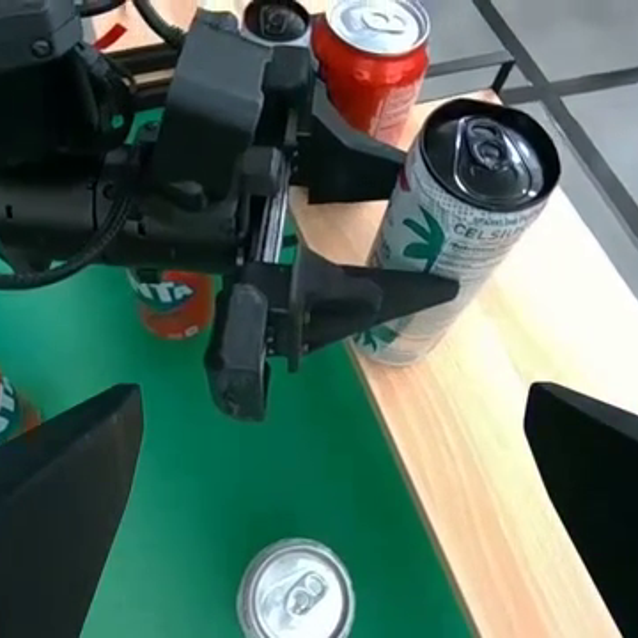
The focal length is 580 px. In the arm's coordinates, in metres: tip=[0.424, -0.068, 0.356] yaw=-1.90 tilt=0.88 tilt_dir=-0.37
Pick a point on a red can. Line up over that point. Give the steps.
Red can: at (371, 45)
Going straight down, the gripper lands at: (287, 564)
Gap right in the picture ≈ 0.032 m
Gap up in the picture ≈ 0.224 m
Picture right, in the arm's axes = (cos(yaw), sin(yaw)) = (cos(-1.90), sin(-1.90)) = (-0.323, -0.946)
Picture up, in the arm's axes = (-sin(yaw), cos(yaw)) = (0.946, -0.323)
Move = gap right × picture right + gap up × picture up = 0.032 × (-0.323, -0.946) + 0.224 × (0.946, -0.323) = (0.202, -0.103) m
Target = tip + move = (0.424, -0.068) + (0.202, -0.103) = (0.626, -0.171) m
Length of the move = √(0.202² + (-0.103)²) = 0.227 m
Lined up already (within 0.02 m)? 0.227 ≥ 0.02, so no
